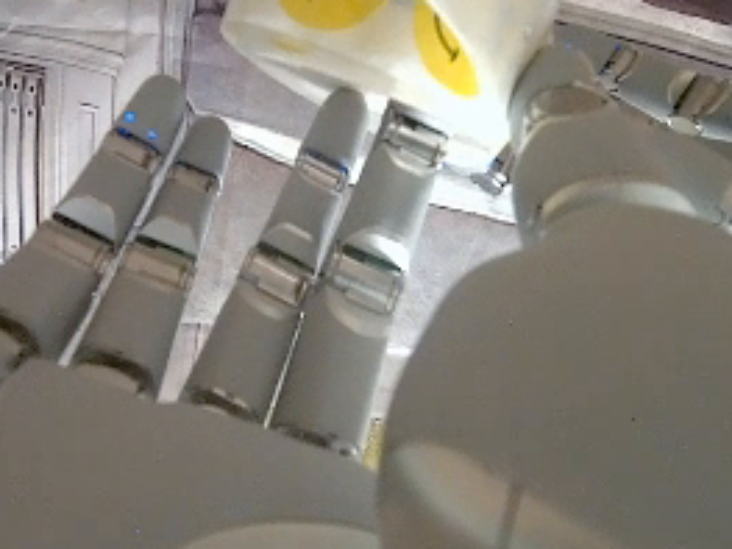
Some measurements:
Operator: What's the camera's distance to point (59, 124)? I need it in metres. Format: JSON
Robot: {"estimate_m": 0.494}
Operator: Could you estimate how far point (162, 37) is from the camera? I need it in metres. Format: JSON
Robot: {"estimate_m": 0.488}
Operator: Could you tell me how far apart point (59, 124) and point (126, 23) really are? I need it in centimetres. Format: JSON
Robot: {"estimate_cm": 9.7}
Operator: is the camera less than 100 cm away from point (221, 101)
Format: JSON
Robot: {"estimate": true}
